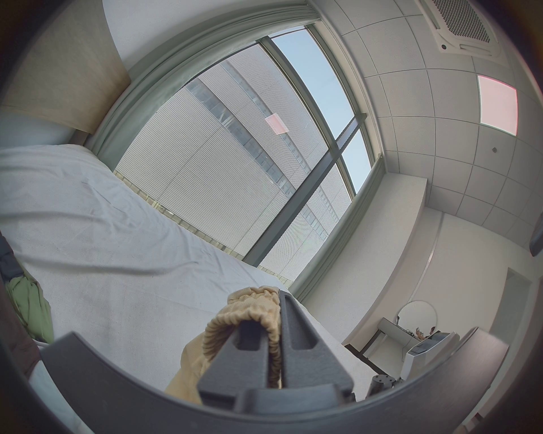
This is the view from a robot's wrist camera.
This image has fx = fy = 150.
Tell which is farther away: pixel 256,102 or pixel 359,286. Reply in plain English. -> In terms of distance to the camera, between pixel 256,102 and pixel 359,286 the larger belongs to pixel 359,286.
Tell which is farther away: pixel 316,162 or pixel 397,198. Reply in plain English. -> In terms of distance to the camera, between pixel 316,162 and pixel 397,198 the larger belongs to pixel 397,198.
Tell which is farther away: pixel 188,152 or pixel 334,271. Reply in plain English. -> In terms of distance to the camera, between pixel 188,152 and pixel 334,271 the larger belongs to pixel 334,271.
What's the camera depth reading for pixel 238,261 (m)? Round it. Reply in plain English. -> From where the picture was taken, pixel 238,261 is about 1.1 meters away.
